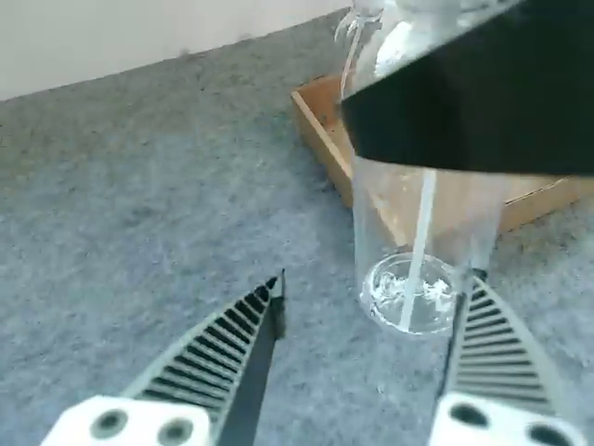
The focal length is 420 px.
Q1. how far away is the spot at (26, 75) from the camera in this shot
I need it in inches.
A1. 16.5 in

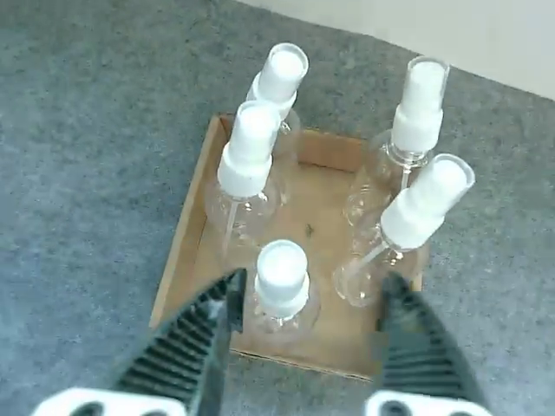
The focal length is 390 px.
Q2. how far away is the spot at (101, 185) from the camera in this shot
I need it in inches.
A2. 11.8 in

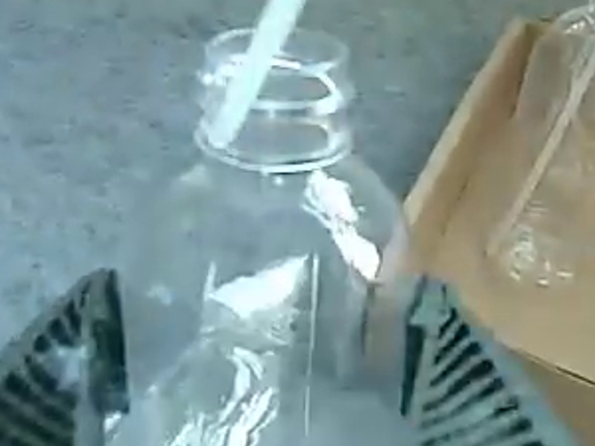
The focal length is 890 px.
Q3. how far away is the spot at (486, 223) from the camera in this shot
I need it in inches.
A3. 12.8 in

